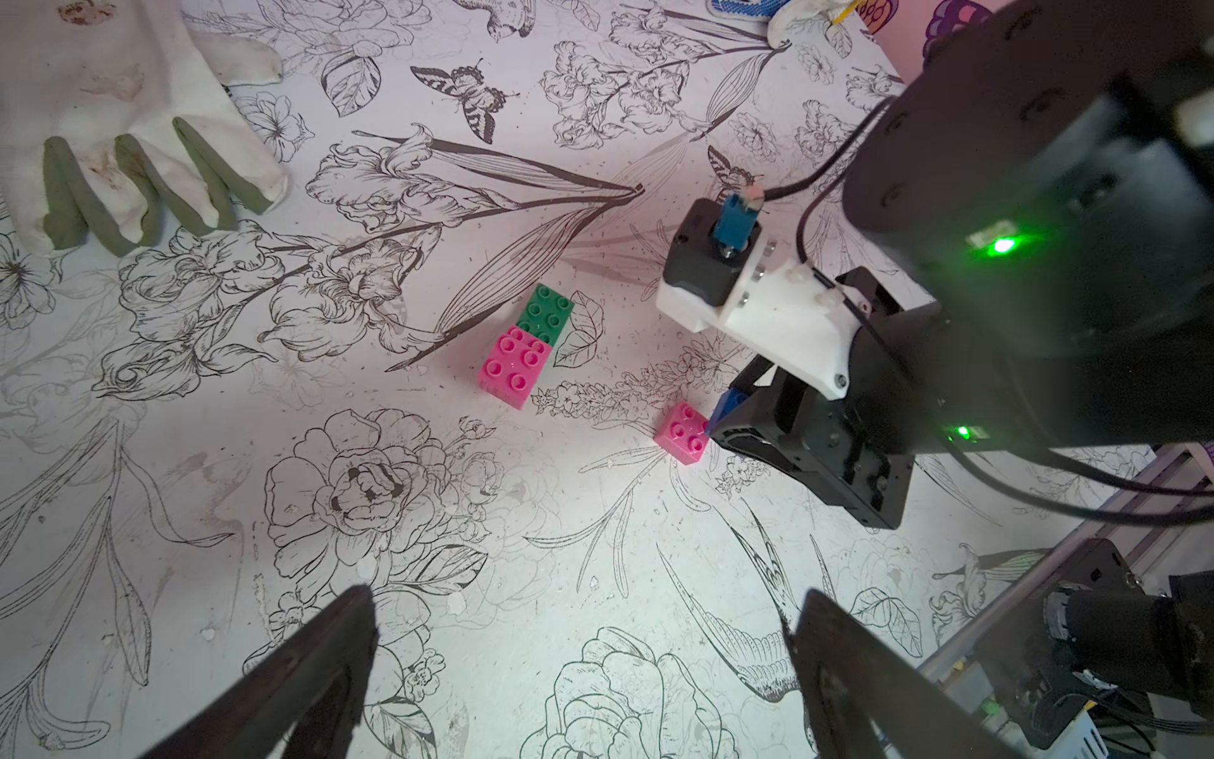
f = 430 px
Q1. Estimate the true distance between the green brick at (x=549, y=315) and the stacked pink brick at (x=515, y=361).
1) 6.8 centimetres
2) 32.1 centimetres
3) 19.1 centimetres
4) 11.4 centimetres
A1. 1)

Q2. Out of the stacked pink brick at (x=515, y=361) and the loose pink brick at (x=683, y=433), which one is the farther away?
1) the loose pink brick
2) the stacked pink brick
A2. 1)

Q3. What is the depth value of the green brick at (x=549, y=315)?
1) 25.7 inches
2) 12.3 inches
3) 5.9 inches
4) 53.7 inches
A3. 2)

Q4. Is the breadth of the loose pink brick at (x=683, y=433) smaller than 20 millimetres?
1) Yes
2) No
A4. 2)

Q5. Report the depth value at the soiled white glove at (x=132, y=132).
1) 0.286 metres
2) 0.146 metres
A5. 1)

